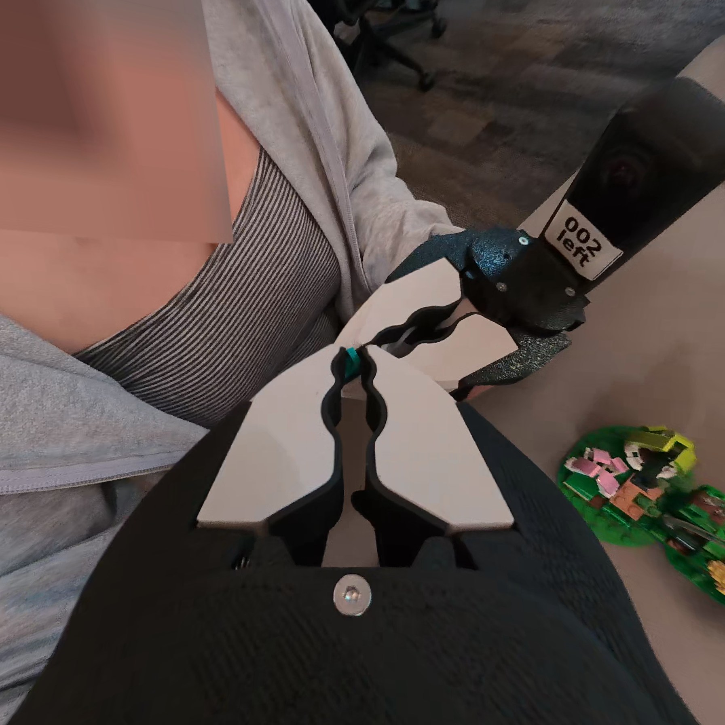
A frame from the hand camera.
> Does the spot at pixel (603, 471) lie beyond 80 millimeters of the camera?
Yes.
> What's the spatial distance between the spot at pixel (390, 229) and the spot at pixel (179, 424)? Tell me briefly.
I get 253 millimeters.
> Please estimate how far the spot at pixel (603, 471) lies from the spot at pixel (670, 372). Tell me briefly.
It's about 104 millimeters.
